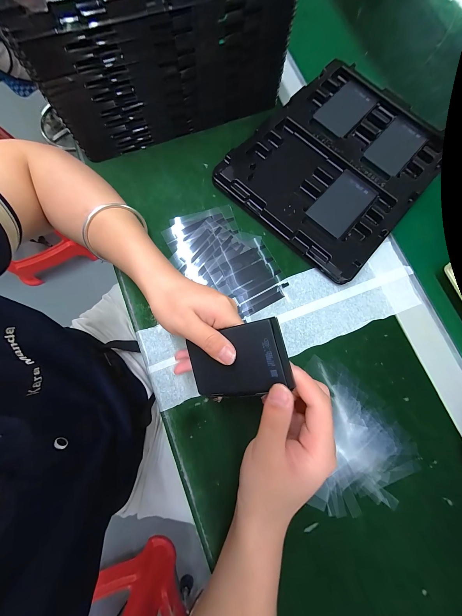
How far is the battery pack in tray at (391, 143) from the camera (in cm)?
32.1
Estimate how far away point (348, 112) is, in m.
0.321
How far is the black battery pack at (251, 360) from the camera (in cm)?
18.5
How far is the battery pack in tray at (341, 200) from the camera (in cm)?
28.5
